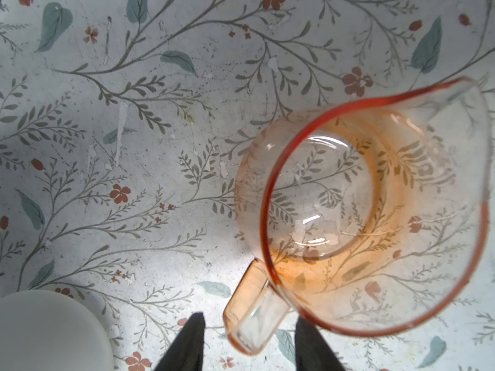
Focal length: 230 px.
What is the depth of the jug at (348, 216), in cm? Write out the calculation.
Physical span: about 17.4 cm
Edge pixels: (241, 233), (488, 196)
Apparent span = sqrt((488 - 241)^2 + (233 - 196)^2) = 250 px
Distance from the camera = focal length * physical span / apparent span = 230 * 17.4 / 250 = 16.0 cm
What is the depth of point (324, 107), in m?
0.154
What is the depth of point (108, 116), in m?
0.159
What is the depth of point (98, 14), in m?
0.153
